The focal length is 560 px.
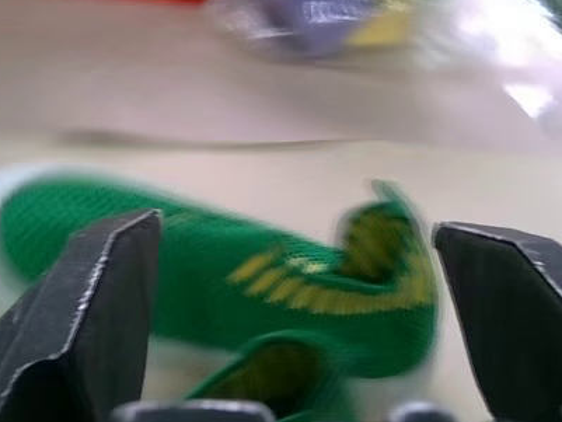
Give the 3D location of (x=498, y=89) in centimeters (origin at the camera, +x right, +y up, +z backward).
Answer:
(14.9, 8.3, -38.1)

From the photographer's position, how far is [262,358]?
0.444 feet

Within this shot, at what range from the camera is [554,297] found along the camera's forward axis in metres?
0.07

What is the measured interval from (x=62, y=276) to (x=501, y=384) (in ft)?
0.21

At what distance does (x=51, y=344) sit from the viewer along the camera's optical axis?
60mm

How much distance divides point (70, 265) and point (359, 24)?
0.26 m

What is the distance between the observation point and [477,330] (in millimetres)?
91

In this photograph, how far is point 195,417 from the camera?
56 millimetres

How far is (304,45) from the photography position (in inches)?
11.59

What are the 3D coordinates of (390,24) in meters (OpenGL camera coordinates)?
(0.060, 0.103, -0.305)

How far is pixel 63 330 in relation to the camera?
0.06 meters

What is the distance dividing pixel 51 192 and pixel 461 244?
14.4 centimetres

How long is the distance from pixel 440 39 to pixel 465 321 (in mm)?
258

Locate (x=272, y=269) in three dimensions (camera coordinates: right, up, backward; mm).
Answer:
(-2, -17, -161)

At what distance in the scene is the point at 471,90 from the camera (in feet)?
1.22

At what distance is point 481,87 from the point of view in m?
0.38
